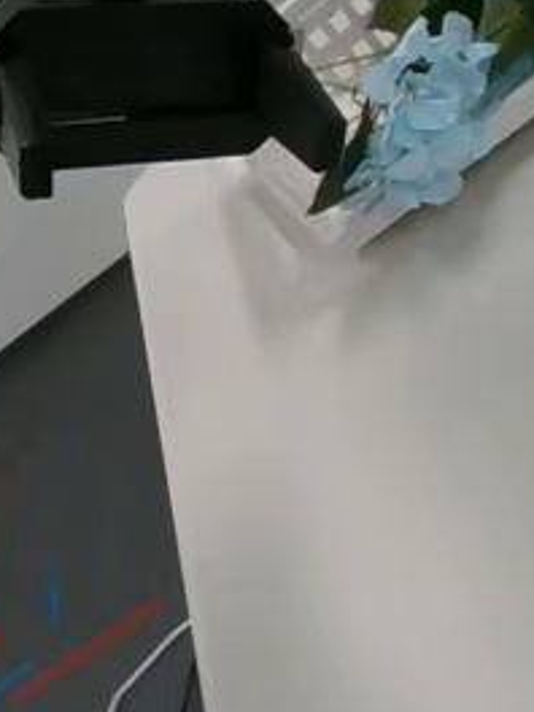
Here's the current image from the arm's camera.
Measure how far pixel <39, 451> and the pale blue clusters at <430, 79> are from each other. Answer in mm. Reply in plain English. The distance of pixel <39, 451> from the pale blue clusters at <430, 79> is about 2006 mm.
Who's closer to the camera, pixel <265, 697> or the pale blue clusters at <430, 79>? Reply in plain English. In this photo, of pixel <265, 697> and the pale blue clusters at <430, 79>, the one closer to the camera is pixel <265, 697>.
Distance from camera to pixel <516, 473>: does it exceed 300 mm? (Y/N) Y
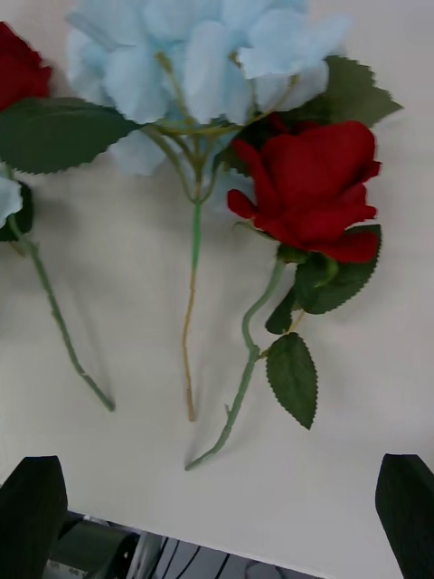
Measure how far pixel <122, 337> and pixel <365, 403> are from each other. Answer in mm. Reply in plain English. The distance of pixel <122, 337> from pixel <365, 403> is about 203 mm.
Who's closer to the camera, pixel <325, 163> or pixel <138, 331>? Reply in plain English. In this photo, of pixel <325, 163> and pixel <138, 331>, the one closer to the camera is pixel <325, 163>.
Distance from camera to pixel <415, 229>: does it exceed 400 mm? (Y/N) N
